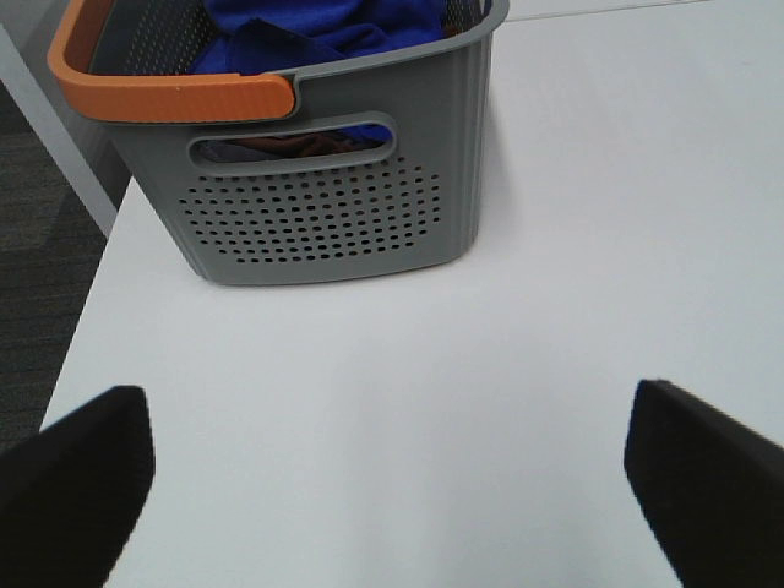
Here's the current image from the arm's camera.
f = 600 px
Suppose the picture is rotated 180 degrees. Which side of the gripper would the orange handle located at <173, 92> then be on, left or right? right
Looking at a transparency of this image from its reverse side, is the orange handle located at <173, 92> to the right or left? right
